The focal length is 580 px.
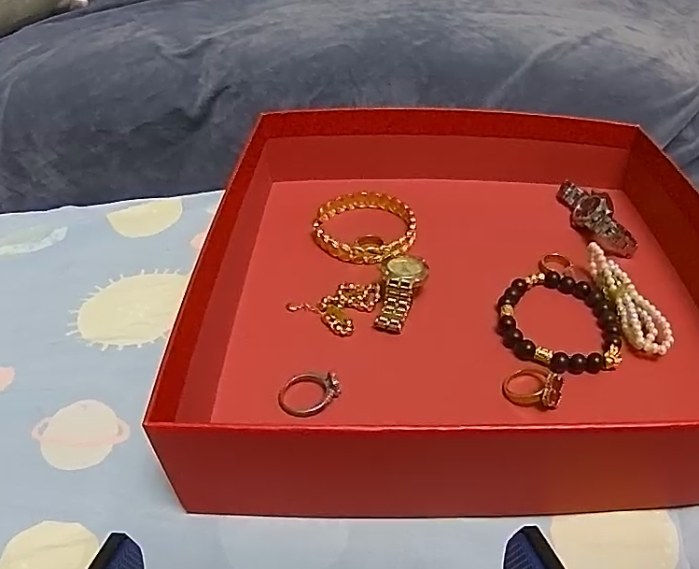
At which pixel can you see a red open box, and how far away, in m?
(492, 471), 0.163 m

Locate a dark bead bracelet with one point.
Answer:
(557, 326)

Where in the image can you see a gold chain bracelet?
(366, 225)

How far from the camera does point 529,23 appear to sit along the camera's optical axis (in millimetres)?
728

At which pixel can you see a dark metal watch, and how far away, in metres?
(599,216), 0.310 metres

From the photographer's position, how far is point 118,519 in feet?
0.593

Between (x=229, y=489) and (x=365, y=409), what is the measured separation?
68 millimetres

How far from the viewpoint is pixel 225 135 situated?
0.756 m

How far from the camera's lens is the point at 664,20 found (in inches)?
32.61

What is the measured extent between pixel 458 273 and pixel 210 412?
5.53 inches

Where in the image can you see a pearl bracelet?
[636,312]

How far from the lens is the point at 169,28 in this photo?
783 mm

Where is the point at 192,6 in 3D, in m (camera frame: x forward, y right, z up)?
(0.892, -0.258, 0.490)

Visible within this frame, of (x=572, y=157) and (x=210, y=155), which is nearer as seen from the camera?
(x=572, y=157)

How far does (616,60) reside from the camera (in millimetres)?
686

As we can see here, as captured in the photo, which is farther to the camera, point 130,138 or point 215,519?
point 130,138

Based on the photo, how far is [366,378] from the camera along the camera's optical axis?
0.233 m

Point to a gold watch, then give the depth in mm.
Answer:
[403, 293], 262 mm

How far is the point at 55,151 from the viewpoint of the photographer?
76.8cm

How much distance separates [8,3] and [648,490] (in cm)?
118.3

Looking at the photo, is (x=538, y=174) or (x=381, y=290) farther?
(x=538, y=174)

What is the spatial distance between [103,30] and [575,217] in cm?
79.2

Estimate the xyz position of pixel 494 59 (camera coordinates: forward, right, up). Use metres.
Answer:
(0.692, 0.184, 0.295)
